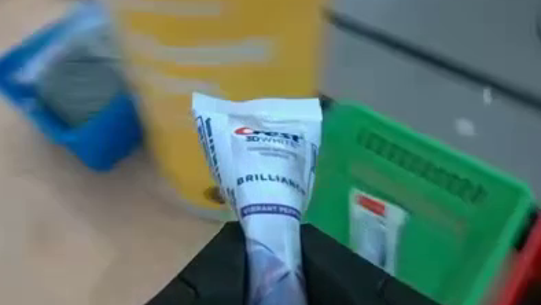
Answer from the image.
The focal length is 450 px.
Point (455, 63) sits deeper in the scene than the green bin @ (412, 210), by 58.3 in.
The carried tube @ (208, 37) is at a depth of 6.4 in.
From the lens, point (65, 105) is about 11.2 in away.
